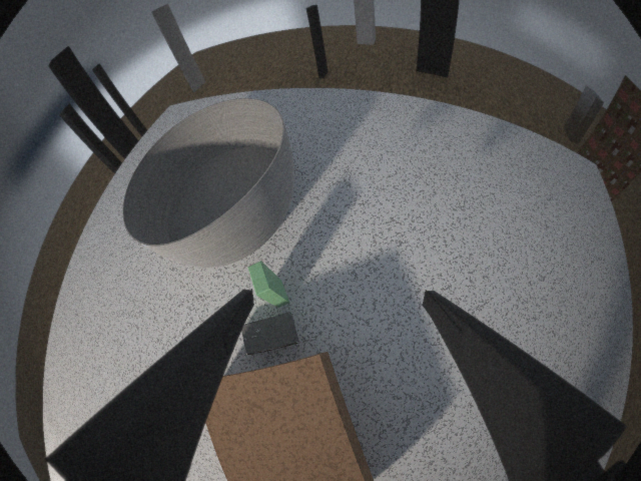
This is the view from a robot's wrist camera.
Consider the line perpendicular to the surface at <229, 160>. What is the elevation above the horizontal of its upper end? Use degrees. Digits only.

90

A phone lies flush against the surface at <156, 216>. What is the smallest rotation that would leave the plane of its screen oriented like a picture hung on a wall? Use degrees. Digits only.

11

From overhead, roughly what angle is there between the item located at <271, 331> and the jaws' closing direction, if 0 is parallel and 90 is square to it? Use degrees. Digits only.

18

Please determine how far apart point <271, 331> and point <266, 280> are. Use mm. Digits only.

60

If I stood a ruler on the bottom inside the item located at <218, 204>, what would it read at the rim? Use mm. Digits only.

83

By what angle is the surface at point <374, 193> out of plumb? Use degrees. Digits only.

90

